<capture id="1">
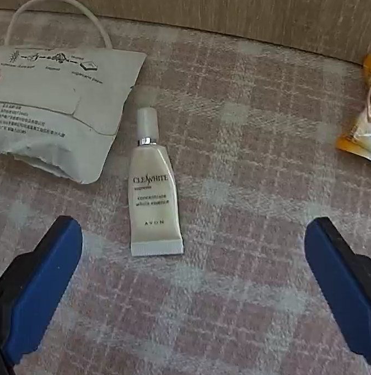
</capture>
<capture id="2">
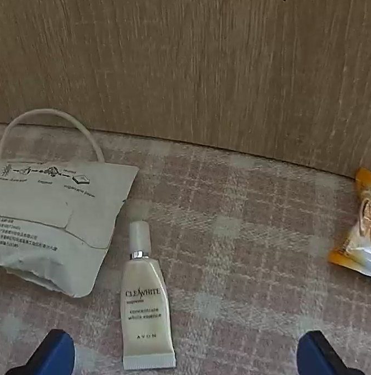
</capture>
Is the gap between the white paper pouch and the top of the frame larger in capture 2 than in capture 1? yes
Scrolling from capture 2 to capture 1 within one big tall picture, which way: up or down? down
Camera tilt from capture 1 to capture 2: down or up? up
